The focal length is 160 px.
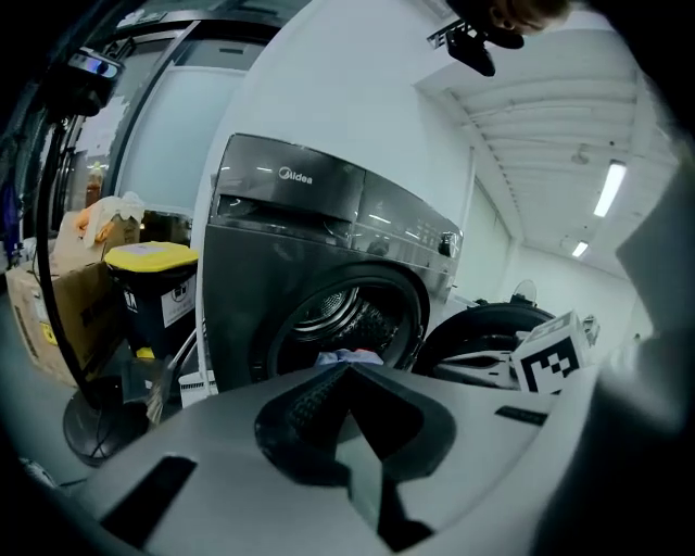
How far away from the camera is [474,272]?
2.451 metres

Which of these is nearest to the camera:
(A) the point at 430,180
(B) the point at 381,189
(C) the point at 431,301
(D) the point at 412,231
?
(B) the point at 381,189

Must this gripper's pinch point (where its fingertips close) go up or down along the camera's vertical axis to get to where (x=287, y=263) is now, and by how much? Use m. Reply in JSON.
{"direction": "up", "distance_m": 0.079}

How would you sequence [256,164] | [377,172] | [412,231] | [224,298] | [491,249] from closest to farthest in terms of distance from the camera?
[256,164]
[224,298]
[412,231]
[377,172]
[491,249]

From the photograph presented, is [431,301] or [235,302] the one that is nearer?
[235,302]

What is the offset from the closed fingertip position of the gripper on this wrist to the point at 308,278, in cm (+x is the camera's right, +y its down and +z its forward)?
(-6.2, -5.8, 13.3)

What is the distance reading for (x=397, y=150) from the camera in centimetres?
101.3

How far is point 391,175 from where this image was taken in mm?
1060

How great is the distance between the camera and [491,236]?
2.490 m

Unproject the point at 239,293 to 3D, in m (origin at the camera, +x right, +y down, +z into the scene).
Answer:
(-0.149, 0.018, 0.210)

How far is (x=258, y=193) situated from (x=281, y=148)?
0.072 m

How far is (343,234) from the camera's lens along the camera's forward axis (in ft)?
0.797

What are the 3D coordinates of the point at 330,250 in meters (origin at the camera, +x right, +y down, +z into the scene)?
(-0.021, -0.047, 0.241)

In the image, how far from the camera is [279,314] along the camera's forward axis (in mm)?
248

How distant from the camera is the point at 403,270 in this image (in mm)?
324

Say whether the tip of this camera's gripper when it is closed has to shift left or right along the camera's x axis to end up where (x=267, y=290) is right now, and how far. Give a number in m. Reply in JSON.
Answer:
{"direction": "left", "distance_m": 0.119}

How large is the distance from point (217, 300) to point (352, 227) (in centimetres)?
22.7

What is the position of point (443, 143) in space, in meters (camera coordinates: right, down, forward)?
(0.968, -1.349, 1.177)

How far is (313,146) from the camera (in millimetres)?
790

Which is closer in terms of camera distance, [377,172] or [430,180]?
[377,172]

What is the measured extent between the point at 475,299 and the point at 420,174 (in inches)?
116.63

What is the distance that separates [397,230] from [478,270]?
3.287 metres

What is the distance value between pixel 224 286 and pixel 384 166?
125.0 centimetres

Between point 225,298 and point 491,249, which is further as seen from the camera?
point 491,249

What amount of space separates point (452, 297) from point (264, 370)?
1.946 metres

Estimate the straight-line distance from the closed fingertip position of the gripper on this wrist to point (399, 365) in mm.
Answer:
441

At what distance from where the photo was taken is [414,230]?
11.83 inches
